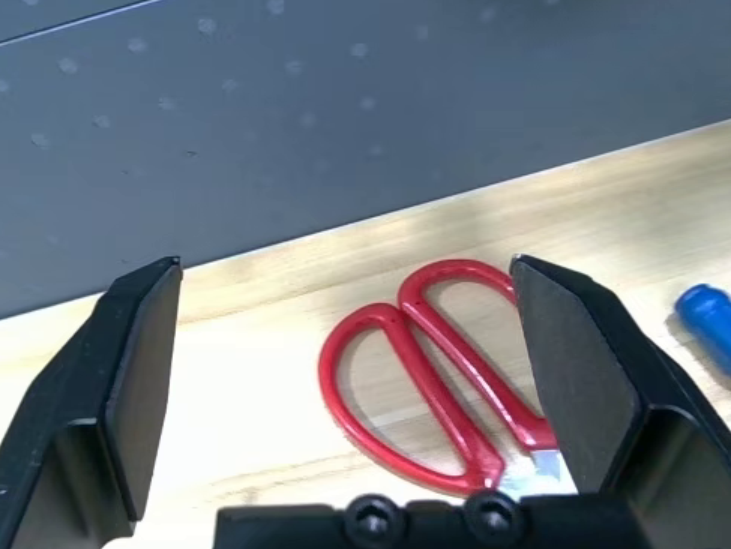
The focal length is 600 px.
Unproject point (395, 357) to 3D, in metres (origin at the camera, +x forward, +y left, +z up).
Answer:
(0.248, -0.012, -0.035)

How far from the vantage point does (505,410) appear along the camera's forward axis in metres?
0.217

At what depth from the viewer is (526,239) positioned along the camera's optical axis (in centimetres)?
26.5

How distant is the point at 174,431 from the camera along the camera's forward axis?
24.5cm

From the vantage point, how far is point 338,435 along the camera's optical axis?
22.9 cm

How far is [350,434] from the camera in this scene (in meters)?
0.224

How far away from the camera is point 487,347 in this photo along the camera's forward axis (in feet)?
0.789

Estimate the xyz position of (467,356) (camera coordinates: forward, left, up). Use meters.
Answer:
(0.233, -0.039, -0.032)

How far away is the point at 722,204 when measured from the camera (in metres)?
0.256

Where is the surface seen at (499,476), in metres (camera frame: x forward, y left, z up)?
(0.207, -0.046, -0.069)

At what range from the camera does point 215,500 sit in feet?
0.729

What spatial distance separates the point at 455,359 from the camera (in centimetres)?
23.5
